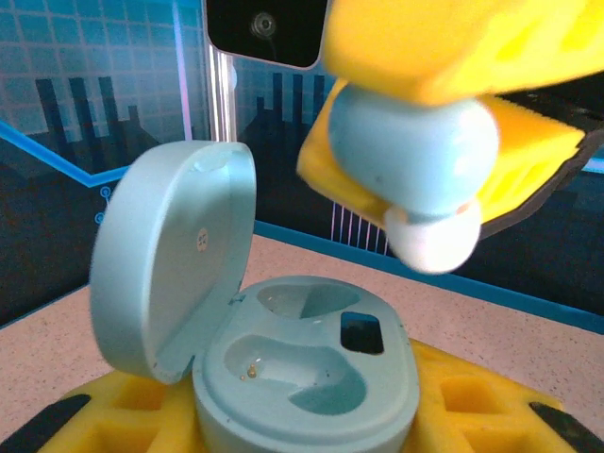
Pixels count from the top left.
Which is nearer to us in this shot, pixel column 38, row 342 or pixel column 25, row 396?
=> Pixel column 25, row 396 is closest.
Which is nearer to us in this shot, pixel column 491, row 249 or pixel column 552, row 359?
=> Pixel column 552, row 359 is closest.
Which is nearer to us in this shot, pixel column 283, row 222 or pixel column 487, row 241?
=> Pixel column 487, row 241 is closest.
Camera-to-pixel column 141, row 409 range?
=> The camera is 0.064 metres from pixel column 141, row 409.
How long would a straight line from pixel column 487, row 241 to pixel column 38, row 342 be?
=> The distance is about 0.646 metres.
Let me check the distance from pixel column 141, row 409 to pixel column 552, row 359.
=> Straight line: 0.519 metres.
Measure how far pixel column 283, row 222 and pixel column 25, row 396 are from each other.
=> That's roughly 0.509 metres.
